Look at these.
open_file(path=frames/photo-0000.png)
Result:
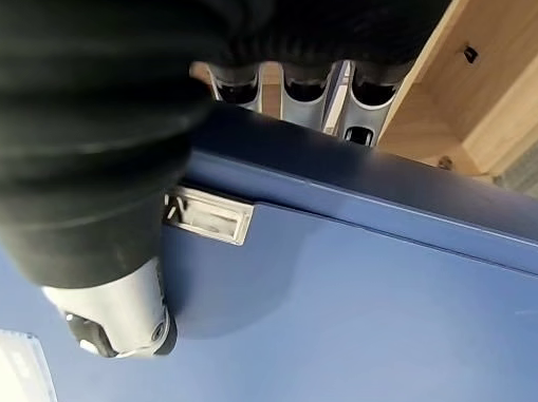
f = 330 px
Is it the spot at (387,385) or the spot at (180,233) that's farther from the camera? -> spot at (387,385)
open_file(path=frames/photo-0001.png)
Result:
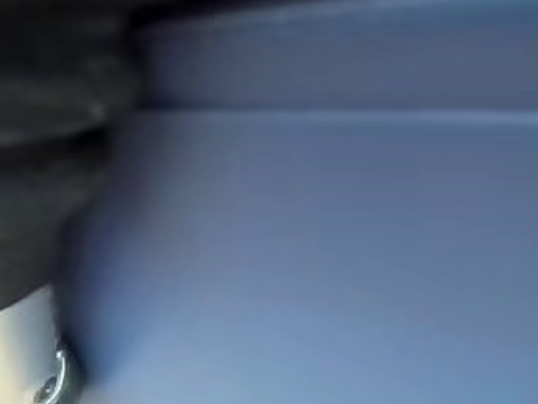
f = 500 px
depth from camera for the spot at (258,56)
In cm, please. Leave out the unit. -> 5.8
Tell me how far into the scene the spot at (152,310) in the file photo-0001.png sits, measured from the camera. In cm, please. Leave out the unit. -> 8.1
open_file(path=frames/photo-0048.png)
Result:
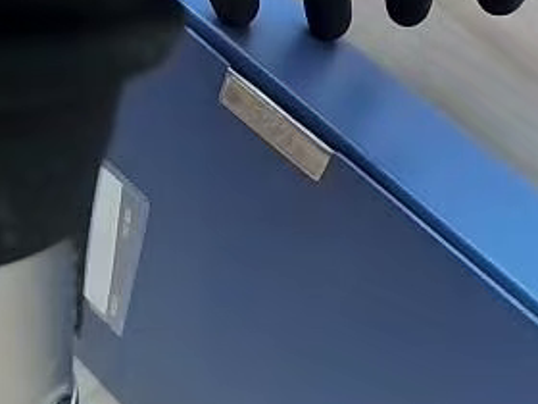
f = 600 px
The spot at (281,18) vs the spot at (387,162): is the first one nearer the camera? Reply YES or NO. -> NO
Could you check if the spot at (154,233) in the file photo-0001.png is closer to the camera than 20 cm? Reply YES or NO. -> YES
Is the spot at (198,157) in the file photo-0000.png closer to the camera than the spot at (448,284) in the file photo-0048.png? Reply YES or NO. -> YES
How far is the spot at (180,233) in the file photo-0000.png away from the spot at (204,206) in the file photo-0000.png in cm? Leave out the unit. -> 1.4
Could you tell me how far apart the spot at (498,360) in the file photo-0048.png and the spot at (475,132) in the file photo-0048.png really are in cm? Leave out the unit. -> 7.7
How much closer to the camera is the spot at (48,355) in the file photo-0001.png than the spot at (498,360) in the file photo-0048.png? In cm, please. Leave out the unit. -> 5.7
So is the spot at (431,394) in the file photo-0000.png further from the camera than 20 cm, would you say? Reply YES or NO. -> NO
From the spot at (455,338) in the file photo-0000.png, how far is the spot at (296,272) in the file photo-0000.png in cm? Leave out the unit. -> 5.7
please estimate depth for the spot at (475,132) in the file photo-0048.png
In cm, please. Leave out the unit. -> 18.9
